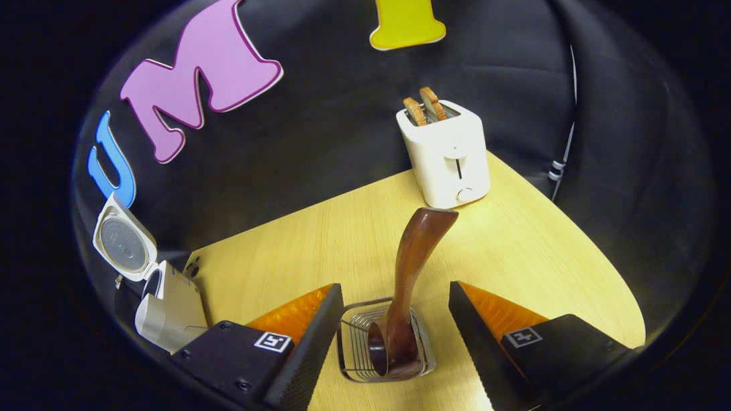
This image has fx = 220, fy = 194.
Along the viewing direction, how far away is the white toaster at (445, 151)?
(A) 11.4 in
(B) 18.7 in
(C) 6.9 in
A
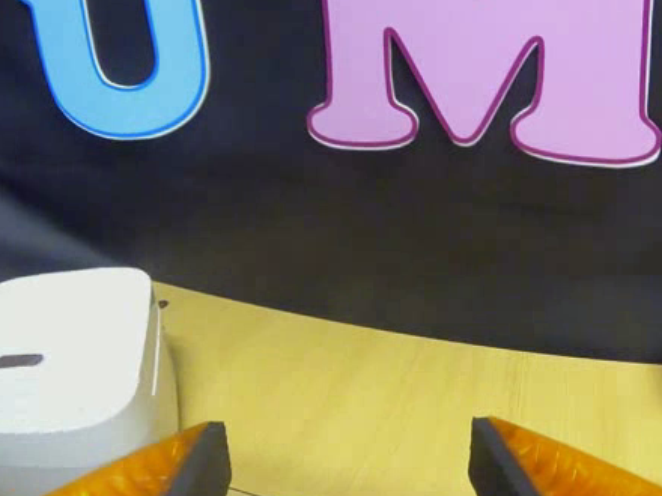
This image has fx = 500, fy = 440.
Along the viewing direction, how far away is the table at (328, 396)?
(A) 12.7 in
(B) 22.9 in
B
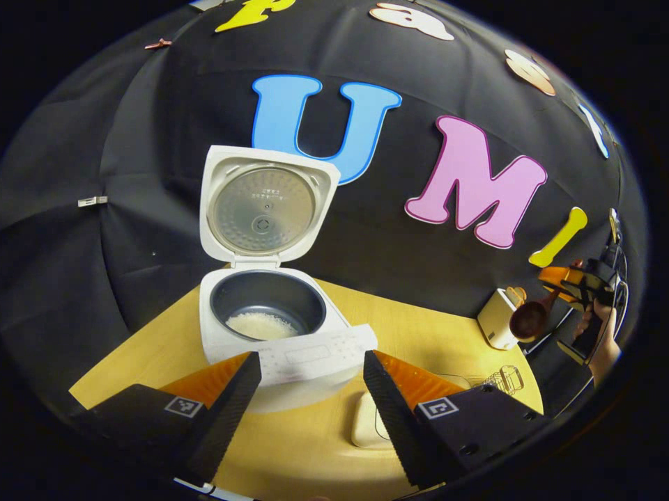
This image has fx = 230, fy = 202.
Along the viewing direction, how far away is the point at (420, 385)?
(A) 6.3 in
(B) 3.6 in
B
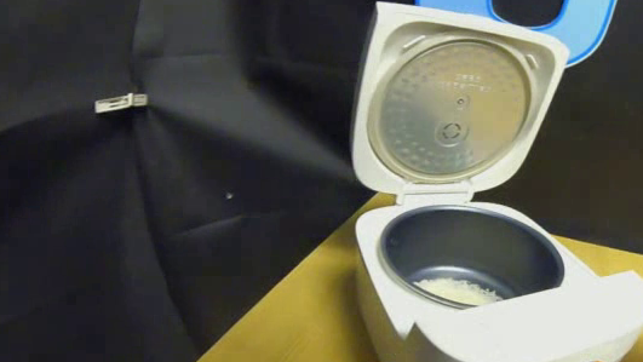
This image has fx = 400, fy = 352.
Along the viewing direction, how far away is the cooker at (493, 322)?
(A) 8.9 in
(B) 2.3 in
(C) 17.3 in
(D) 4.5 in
A
